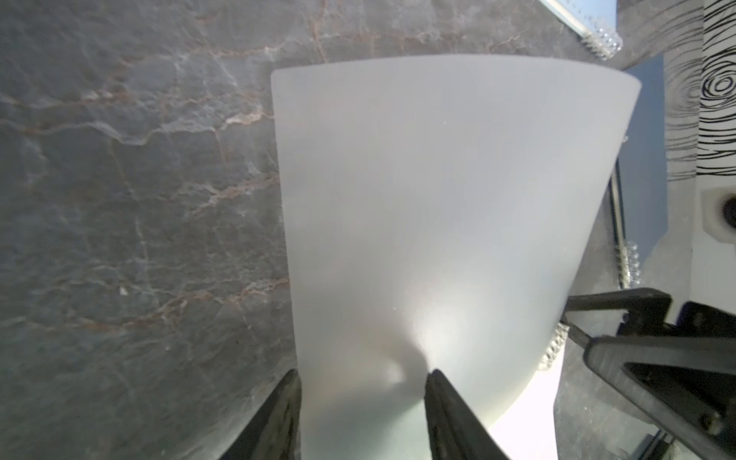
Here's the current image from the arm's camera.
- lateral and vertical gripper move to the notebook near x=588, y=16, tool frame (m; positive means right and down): (0.183, -0.141)
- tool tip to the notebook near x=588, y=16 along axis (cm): 20.1
